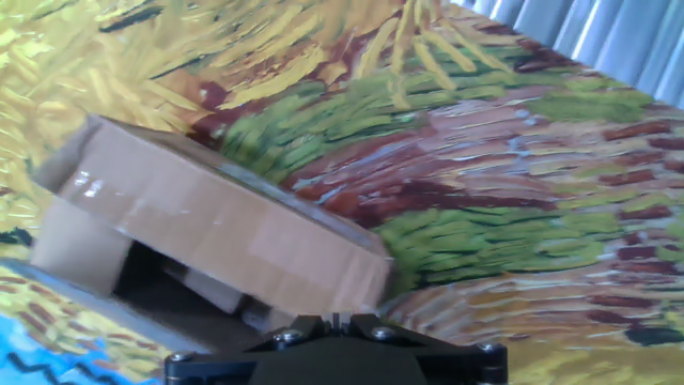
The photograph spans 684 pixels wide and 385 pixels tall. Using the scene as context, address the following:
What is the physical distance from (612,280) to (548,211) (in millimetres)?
83

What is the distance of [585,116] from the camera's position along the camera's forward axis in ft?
1.396

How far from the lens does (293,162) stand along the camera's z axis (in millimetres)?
436

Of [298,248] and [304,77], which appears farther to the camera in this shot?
[304,77]

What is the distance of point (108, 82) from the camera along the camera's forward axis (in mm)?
441

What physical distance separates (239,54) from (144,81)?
0.296ft

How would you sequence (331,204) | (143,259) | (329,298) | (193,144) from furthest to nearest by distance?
1. (331,204)
2. (193,144)
3. (143,259)
4. (329,298)

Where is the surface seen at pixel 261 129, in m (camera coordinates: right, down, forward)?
(-0.076, -0.052, 0.436)

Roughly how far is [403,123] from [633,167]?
8.03 inches

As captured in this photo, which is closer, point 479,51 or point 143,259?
point 143,259

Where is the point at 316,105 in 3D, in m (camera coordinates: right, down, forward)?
(-0.025, -0.074, 0.434)

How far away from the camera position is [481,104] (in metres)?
0.429

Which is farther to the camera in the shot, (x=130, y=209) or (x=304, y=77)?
(x=304, y=77)

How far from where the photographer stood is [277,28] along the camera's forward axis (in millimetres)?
435

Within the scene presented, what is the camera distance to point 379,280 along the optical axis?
0.283 meters

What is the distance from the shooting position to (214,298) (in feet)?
1.096

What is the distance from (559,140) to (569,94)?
1.61 inches

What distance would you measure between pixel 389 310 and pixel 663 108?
0.298m

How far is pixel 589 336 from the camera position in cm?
43.0

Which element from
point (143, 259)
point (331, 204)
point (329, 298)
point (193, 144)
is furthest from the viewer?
point (331, 204)

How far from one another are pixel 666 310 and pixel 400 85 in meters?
0.308

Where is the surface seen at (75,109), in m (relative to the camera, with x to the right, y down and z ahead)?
(-0.246, -0.071, 0.443)

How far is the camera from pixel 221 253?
27.2 centimetres
